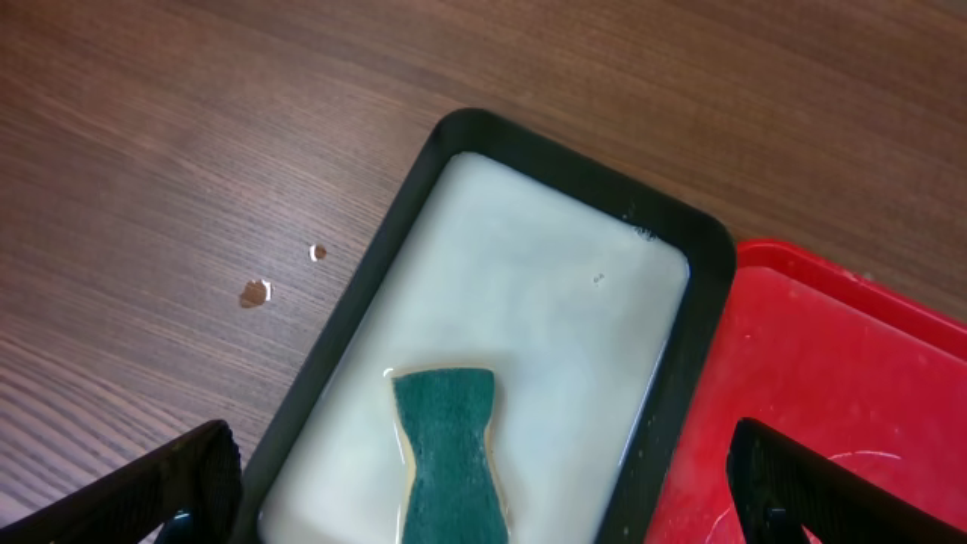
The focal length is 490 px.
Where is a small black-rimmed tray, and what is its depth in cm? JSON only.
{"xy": [546, 274], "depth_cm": 30.3}
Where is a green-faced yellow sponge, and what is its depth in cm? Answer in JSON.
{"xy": [444, 398], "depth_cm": 25.2}
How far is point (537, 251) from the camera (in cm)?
30.6
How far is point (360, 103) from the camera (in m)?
0.326
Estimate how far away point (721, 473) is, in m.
0.284
